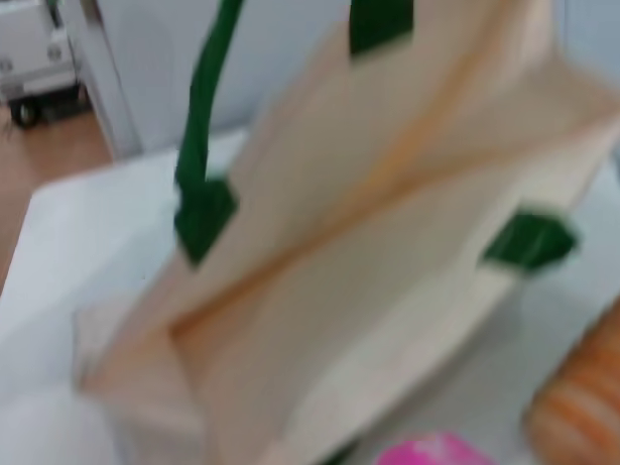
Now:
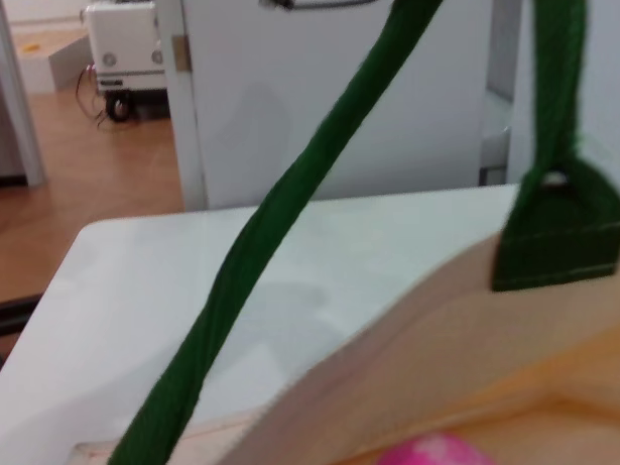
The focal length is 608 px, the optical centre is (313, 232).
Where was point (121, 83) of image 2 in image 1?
[22, 88]
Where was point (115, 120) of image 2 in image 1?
[23, 127]
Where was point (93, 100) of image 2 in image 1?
out of view
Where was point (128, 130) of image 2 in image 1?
[39, 135]
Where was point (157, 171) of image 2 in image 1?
[79, 167]
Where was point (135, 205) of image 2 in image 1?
hidden
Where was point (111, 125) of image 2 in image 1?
[21, 133]
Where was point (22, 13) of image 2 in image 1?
out of view
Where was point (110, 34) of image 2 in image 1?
[0, 40]
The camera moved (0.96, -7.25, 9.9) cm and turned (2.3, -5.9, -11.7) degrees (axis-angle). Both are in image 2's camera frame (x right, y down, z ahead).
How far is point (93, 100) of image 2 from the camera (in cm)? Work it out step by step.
Same point in image 1: out of view, so can't triangulate
Depth ≈ 346.6 cm
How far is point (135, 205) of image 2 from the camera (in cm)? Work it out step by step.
Same point in image 1: hidden, so can't triangulate
Depth ≈ 224.2 cm
